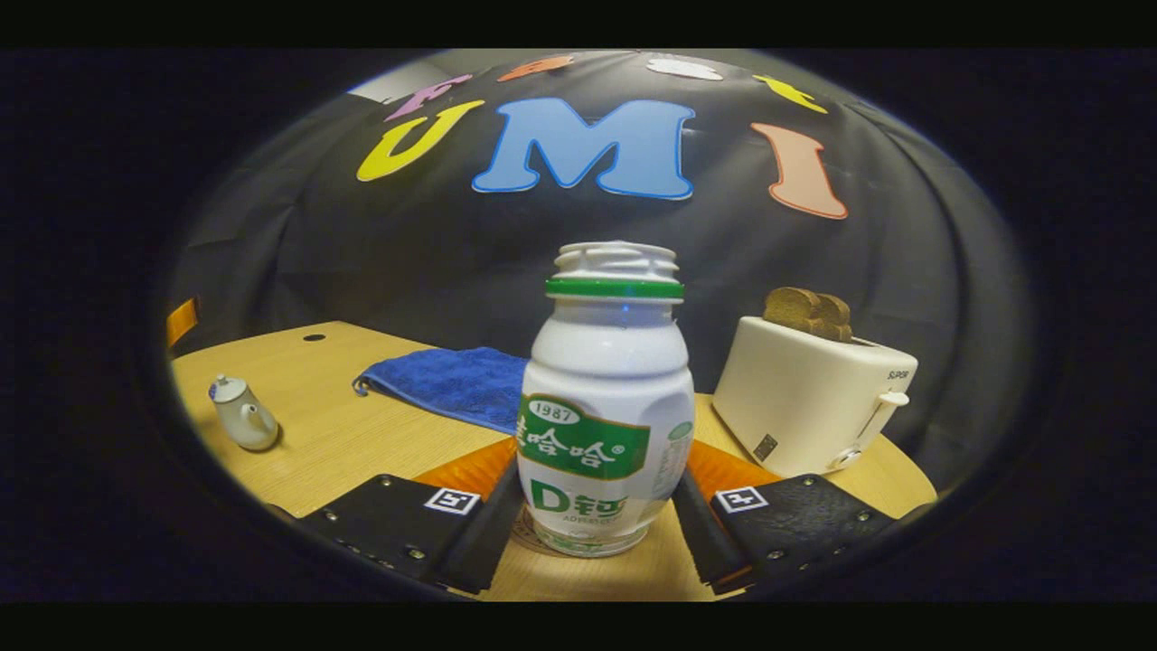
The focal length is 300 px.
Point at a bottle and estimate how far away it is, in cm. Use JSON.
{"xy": [604, 428], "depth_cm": 8.1}
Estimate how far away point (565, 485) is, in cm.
9.1
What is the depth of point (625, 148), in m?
0.396
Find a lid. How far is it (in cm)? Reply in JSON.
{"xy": [608, 269], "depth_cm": 8.5}
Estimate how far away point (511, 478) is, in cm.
10.1
